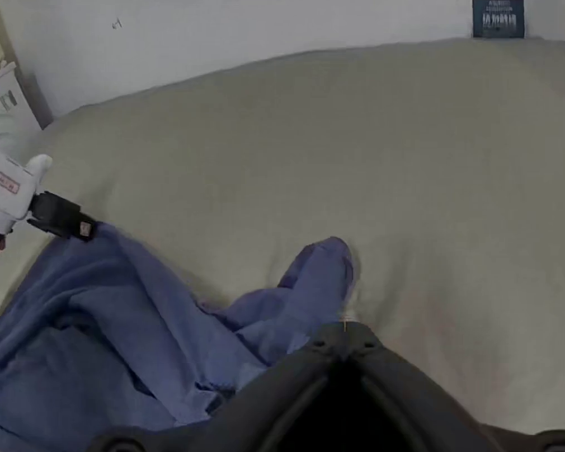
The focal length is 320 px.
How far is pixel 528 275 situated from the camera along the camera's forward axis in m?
0.221

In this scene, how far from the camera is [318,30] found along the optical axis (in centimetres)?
84.0

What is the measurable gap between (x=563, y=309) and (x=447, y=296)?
0.105 m

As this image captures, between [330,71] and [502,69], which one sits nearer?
[502,69]

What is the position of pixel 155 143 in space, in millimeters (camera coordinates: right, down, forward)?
(-269, -161, 620)

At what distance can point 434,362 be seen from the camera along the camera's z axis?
0.690 feet

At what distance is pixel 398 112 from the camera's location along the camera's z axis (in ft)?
1.509

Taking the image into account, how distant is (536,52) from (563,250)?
644mm

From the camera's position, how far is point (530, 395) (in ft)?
0.537

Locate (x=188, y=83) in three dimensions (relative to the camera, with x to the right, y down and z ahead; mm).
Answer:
(-317, -440, 934)

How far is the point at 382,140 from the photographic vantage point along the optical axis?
0.415 metres

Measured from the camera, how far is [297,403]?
72 mm

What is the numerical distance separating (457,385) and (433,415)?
180 millimetres

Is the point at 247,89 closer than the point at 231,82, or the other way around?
the point at 247,89

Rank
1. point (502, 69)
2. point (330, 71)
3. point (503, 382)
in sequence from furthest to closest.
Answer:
point (330, 71) > point (502, 69) > point (503, 382)

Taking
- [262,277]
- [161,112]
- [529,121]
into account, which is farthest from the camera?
[161,112]

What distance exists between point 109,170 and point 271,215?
0.419 metres

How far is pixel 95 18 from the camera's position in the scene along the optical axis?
3.009 ft

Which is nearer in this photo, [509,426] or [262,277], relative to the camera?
[509,426]

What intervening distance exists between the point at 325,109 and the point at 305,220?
0.270m

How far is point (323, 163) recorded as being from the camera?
16.40 inches

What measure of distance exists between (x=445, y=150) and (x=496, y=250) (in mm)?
170

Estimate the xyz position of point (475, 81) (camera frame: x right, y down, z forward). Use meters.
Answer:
(0.355, -0.268, 0.475)
